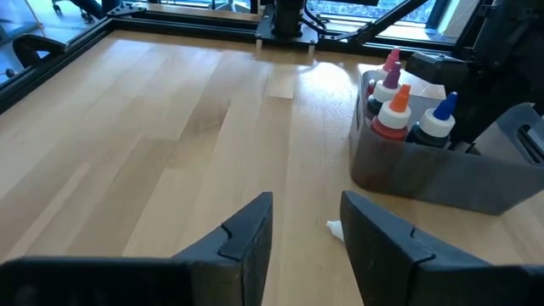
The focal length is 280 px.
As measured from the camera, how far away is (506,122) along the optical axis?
33.7 cm

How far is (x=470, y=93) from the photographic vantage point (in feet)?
0.899

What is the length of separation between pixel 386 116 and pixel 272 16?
1.489 feet

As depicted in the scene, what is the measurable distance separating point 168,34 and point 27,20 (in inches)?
106.00

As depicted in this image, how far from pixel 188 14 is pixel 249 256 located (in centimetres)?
65.1

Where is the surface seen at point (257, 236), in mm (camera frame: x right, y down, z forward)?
(-4, 22, 74)

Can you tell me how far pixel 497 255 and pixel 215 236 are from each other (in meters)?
0.320

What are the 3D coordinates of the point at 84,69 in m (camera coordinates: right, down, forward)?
(-0.311, -0.143, 0.447)

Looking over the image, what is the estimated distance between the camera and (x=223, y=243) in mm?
65

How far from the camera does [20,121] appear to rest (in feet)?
1.133

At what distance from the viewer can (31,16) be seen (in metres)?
2.372

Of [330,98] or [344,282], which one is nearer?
[344,282]

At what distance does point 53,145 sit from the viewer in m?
0.320

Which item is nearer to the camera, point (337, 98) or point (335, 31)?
point (337, 98)

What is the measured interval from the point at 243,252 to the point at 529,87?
317 mm

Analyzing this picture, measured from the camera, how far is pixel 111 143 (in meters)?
0.333

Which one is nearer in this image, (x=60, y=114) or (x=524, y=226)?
(x=524, y=226)

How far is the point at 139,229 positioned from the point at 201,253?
22.6cm

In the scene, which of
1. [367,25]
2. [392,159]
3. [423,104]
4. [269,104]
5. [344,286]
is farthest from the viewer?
[367,25]

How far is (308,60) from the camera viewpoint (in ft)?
1.763

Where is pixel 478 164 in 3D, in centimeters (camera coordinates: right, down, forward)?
(19.0, 0.8, 25.4)

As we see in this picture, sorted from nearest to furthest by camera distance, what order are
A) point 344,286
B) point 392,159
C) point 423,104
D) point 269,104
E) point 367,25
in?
point 344,286 → point 392,159 → point 423,104 → point 269,104 → point 367,25

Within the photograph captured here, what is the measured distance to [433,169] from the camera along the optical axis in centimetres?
27.0
